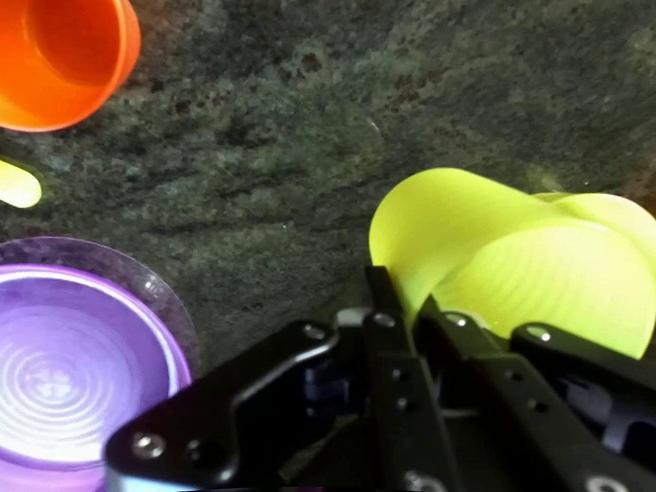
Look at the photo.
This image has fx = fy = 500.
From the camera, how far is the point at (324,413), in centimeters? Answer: Depth: 12.4 cm.
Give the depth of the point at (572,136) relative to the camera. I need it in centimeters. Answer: Close to 31.9 cm.
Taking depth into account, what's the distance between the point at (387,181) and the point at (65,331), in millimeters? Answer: I get 223 mm.
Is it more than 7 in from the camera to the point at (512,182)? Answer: yes
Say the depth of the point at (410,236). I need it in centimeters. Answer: Its depth is about 16.6 cm.
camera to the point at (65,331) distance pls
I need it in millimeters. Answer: Approximately 309 mm.
